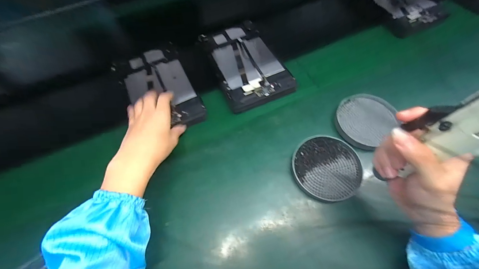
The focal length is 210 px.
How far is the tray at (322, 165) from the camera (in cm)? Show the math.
Endpoints: (292, 169), (362, 169)
Real size ~ 12.5 cm
Size in pixels = 362 - 292 = 70 px
Depth = focal length * real size / size in pixels = 210 * 12.5 / 70 = 37.5 cm
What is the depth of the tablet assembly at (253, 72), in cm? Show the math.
Endpoints: (232, 27), (267, 102)
Real size ~ 19.9 cm
Size in pixels = sqrt((267 - 232)**2 + (102 - 27)**2) = 83 px
Depth = focal length * real size / size in pixels = 210 * 19.9 / 83 = 50.3 cm
